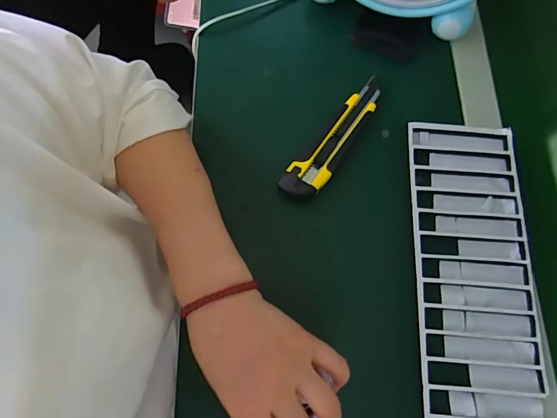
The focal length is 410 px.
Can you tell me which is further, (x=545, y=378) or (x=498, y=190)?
(x=498, y=190)

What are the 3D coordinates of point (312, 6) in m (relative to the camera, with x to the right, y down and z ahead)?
(0.042, -0.248, 0.500)

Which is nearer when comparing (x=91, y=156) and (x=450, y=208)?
(x=91, y=156)

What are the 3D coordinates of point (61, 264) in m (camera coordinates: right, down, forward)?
(-0.132, 0.034, 0.249)

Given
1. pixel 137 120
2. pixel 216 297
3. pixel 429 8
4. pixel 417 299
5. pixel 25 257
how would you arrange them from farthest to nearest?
1. pixel 429 8
2. pixel 417 299
3. pixel 137 120
4. pixel 216 297
5. pixel 25 257

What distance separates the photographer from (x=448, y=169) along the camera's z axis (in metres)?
0.428

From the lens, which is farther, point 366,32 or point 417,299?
point 366,32

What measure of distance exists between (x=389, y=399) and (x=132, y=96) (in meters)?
0.344

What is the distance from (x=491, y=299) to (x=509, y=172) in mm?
135

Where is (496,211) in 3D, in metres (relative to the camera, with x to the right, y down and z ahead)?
(0.220, 0.003, 0.413)

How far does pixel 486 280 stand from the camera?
1.281ft

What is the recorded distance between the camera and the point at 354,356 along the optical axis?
37.8cm

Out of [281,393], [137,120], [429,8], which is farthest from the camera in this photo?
[429,8]

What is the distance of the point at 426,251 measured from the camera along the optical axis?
1.304 ft

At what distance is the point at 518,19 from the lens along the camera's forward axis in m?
0.572

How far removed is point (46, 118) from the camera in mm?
276

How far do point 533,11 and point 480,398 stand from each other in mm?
514

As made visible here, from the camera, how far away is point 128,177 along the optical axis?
34.1 cm

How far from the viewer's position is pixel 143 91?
34.8 centimetres

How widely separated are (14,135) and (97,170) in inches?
3.59

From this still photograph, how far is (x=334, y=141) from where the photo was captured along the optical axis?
1.420ft

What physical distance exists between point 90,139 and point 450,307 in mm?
346

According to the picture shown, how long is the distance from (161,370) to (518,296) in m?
0.328
